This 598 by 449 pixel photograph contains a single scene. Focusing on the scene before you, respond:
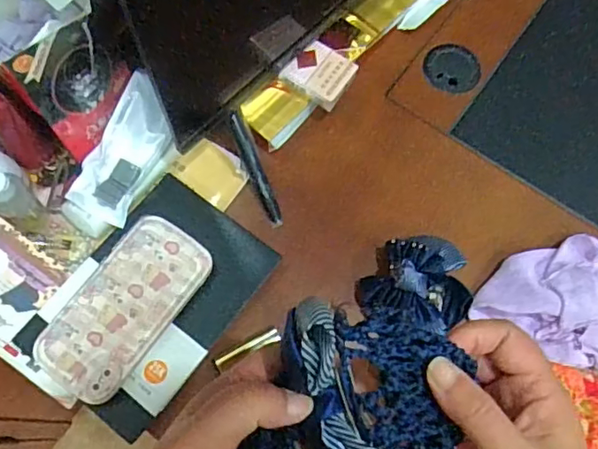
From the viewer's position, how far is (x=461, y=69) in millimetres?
634

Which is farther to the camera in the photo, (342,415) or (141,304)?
(141,304)

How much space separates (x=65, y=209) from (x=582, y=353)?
0.495m

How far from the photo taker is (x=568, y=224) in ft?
1.916

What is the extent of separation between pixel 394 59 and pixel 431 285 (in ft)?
0.883

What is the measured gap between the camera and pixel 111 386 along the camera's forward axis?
0.482m

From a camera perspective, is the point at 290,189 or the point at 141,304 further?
the point at 290,189

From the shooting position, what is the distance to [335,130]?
1.999ft

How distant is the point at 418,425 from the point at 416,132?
15.04 inches

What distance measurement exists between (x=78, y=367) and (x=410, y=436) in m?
0.308

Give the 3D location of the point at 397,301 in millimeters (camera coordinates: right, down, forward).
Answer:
(87, 68, 506)

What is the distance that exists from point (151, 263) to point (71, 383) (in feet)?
0.389

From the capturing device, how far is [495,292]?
0.529 m

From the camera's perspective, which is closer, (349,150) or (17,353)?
(17,353)

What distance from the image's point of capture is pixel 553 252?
54.7 centimetres

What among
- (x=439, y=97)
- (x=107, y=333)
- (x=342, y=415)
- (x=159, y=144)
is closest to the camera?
(x=342, y=415)

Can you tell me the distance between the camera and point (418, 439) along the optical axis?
0.294 meters

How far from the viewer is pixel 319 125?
23.99 inches

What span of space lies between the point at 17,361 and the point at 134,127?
0.782 feet

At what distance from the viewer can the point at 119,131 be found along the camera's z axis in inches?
21.37

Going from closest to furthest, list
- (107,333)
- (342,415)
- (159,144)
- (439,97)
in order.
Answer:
1. (342,415)
2. (107,333)
3. (159,144)
4. (439,97)

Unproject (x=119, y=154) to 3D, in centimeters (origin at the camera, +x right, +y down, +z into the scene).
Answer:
(-17.1, -6.7, 54.6)

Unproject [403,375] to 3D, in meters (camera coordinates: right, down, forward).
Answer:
(0.055, 0.079, 0.298)
